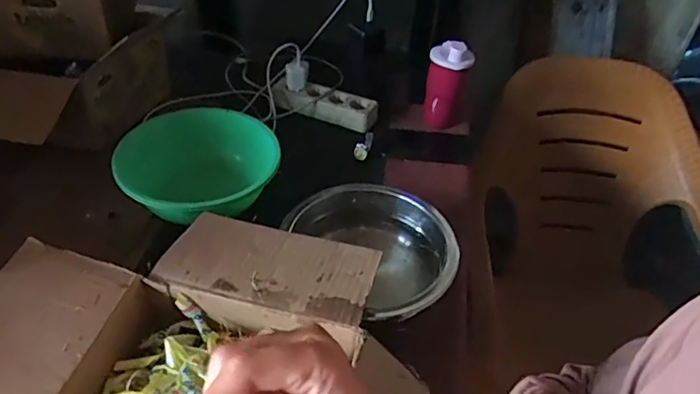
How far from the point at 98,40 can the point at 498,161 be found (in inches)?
32.73

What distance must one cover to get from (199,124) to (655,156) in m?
1.014

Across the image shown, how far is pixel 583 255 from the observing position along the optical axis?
1.324 meters

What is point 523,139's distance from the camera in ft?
4.082

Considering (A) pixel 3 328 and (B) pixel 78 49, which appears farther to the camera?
(B) pixel 78 49

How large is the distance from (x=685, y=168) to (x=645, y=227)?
157 millimetres

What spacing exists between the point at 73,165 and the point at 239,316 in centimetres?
44.0

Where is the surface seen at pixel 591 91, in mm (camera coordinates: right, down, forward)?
(523, -228, 1206)

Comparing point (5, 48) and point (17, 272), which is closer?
point (17, 272)

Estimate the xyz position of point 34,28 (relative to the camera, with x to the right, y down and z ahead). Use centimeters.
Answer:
(-47.8, -25.5, 84.3)

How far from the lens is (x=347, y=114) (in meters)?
0.991

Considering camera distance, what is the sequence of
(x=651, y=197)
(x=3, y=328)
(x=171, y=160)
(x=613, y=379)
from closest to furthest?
(x=613, y=379)
(x=3, y=328)
(x=171, y=160)
(x=651, y=197)

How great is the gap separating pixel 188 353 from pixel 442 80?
0.661m

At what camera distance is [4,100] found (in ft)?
2.634

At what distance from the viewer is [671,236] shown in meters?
1.307

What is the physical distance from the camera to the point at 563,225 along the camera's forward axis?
1.308 metres

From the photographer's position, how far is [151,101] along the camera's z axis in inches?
40.74

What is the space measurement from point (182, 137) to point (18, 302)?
370mm

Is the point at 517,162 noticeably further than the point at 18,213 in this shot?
Yes

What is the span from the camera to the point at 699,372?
0.242m

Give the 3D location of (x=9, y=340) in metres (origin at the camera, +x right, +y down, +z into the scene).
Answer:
(-0.306, 0.129, 0.501)

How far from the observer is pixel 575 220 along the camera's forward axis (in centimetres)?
130.3

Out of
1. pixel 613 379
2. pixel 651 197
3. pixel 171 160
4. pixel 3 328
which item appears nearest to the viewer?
pixel 613 379
